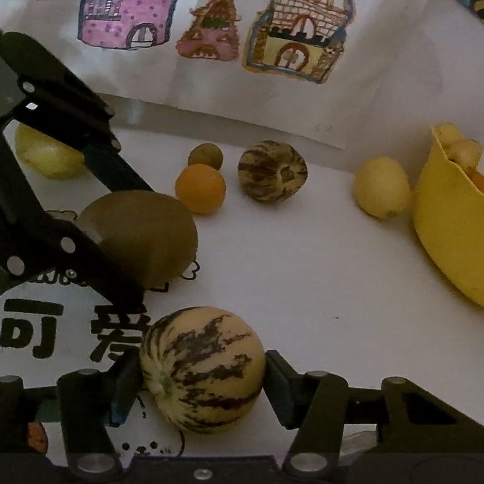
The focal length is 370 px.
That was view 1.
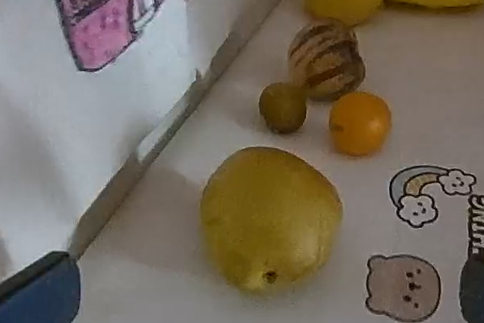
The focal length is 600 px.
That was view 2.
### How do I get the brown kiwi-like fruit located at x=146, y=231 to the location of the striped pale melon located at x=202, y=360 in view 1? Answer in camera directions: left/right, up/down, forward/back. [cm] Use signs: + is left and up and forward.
[-2.6, -4.8, -5.0]

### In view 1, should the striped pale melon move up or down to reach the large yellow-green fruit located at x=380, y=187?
up

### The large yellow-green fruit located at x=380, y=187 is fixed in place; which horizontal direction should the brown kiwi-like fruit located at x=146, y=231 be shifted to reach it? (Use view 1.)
right

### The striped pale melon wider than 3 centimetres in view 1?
Yep.

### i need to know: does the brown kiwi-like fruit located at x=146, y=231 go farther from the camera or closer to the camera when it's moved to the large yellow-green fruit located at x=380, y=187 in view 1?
farther

